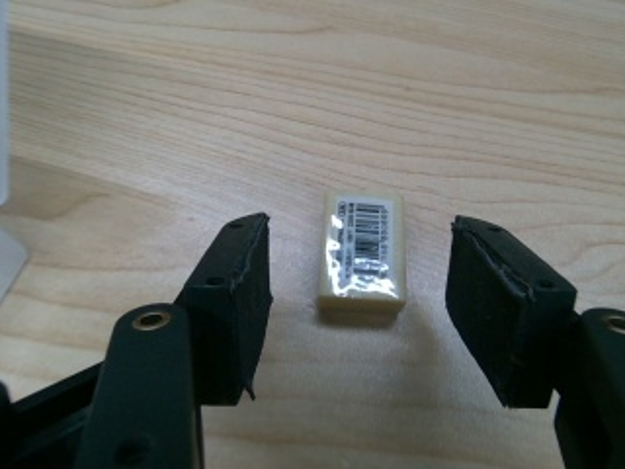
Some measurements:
Range to the barcode label at (362, 253) in centimeters? Roughly is fine. -> 11 cm
How far from the camera would you say the spot at (276, 395) is in centimeters? Roughly is fine. -> 11 cm
I need to know if the spot at (444, 442) is closer than 5.1 cm to the camera. -> no
From where this photo was taken, how far away is the spot at (301, 385) in centimeters? Roughly is fine. -> 11 cm
The spot at (430, 444) vs the spot at (510, 280): is the first one farther from the camera? -> yes
The spot at (225, 268) is how far from the camera in centimeters? Roughly is fine. -> 7 cm
